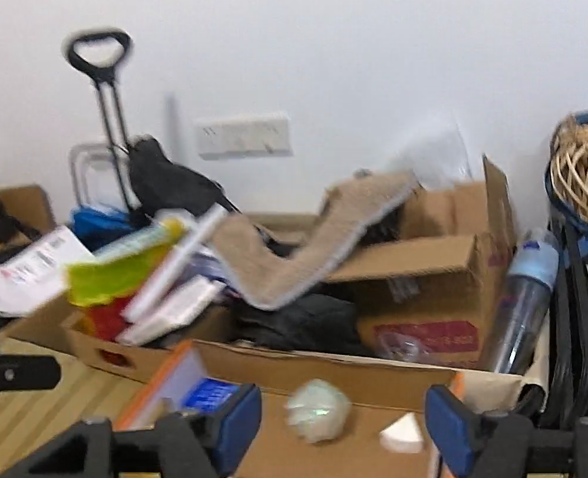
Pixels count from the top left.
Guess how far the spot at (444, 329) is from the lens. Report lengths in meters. Seen from the camera, the spot at (444, 329) lies at a depth of 0.558 m.
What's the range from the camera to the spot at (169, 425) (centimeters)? In this image, the depth of the spot at (169, 425) is roughly 8.6 cm.
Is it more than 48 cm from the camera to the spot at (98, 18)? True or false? true
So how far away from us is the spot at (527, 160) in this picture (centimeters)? The spot at (527, 160) has a depth from the camera of 79.6 cm.
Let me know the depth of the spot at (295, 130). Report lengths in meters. Measured from the camera, the spot at (295, 130) is 0.969 m away.
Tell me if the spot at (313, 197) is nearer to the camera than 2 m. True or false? true
